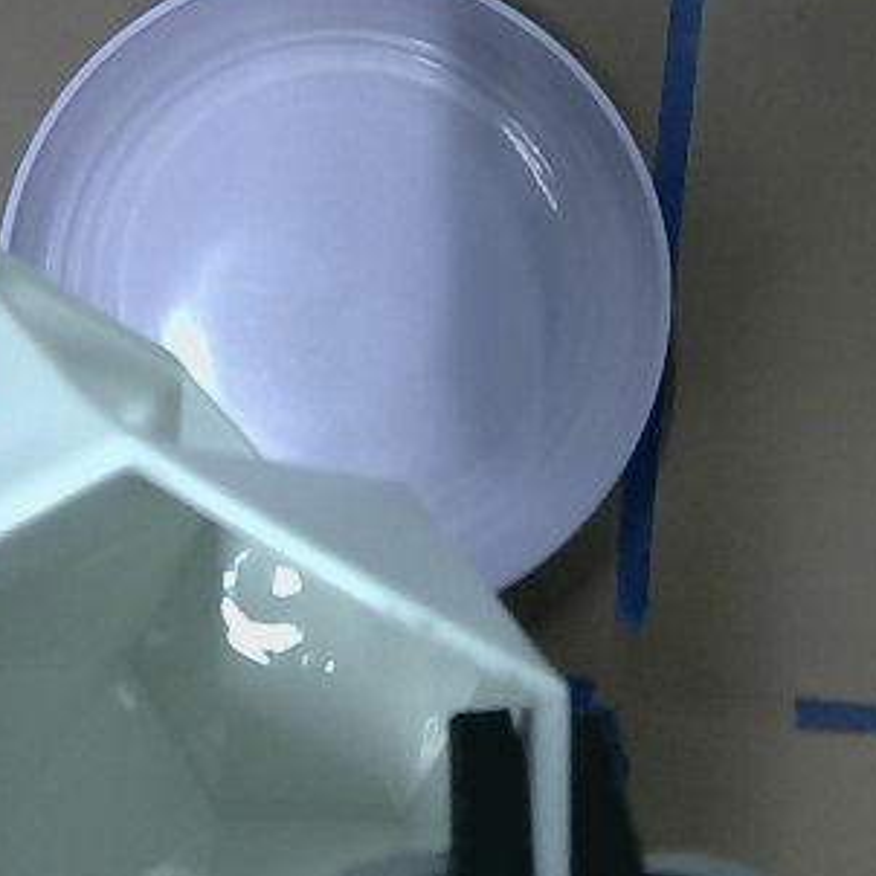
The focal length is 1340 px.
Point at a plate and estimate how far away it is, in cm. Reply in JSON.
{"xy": [343, 178], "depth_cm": 41.1}
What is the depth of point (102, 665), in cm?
21.8
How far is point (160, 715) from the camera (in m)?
0.23
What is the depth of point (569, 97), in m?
0.40
